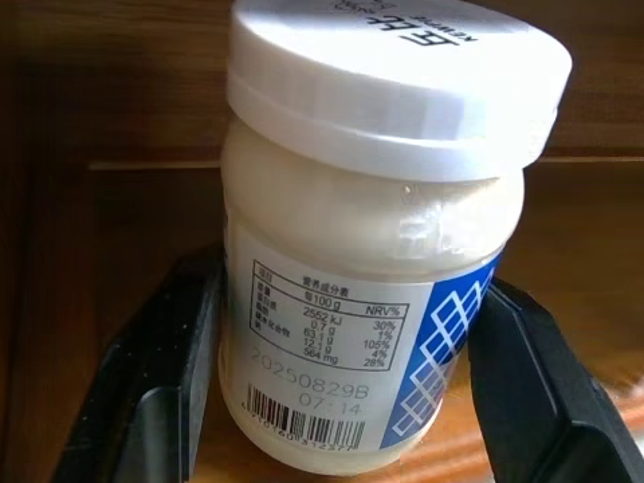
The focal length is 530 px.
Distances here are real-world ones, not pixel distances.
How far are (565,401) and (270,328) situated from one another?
0.05m

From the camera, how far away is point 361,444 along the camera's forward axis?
10.3cm

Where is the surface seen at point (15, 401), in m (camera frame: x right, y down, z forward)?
(-0.069, 0.036, 0.117)

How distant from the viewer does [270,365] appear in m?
0.10

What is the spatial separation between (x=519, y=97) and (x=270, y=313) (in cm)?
5.0

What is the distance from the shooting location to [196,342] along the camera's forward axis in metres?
0.08

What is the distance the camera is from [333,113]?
6.6 cm

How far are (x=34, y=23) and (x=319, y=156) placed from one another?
16.9cm

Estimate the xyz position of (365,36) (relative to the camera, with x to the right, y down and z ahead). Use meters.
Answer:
(0.006, -0.029, 0.073)

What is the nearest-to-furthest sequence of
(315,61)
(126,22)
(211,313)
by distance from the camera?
(315,61) → (211,313) → (126,22)

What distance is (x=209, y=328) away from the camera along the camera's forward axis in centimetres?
8.8

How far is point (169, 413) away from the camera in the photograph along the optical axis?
0.231ft

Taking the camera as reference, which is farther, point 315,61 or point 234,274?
point 234,274

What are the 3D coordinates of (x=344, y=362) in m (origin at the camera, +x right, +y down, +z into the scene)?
(0.004, 0.020, 0.089)

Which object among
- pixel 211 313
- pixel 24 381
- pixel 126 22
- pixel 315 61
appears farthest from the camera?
pixel 126 22

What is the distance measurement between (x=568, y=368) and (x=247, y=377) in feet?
0.18

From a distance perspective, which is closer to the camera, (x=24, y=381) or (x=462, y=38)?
(x=462, y=38)

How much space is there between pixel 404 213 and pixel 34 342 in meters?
0.11

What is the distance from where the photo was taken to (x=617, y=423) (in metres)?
0.07

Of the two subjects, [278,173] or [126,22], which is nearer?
[278,173]

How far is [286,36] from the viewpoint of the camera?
6.9 centimetres

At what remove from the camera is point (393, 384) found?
0.09 meters

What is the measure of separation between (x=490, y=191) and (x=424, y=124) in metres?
0.02
